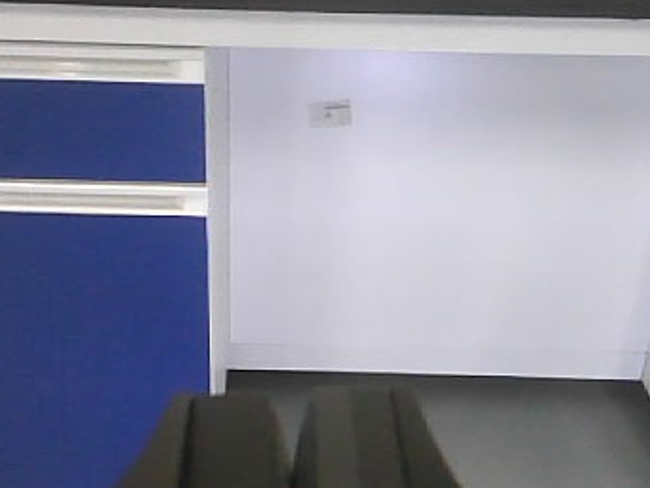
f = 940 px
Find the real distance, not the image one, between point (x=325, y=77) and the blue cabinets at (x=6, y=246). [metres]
0.48
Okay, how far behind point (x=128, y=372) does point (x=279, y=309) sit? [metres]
0.36
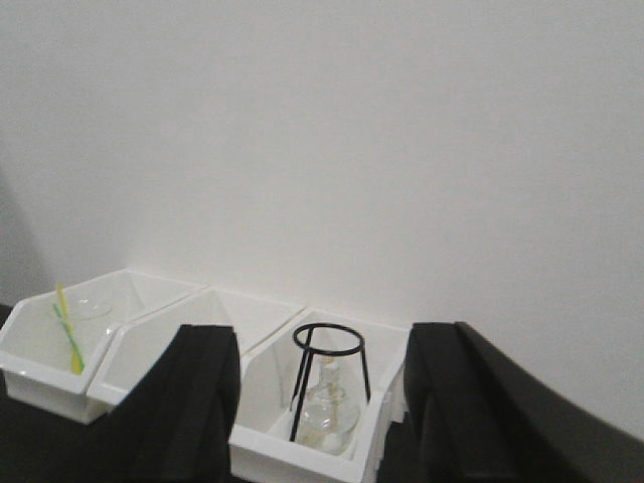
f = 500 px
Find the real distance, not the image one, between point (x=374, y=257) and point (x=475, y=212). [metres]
0.14
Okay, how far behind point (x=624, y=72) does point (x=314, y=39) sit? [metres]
0.11
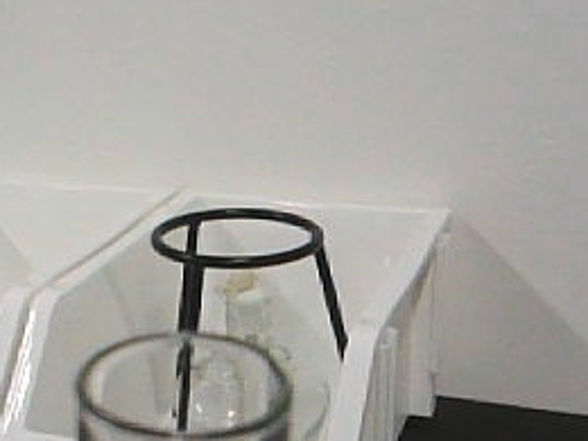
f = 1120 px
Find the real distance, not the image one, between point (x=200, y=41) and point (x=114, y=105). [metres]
0.07
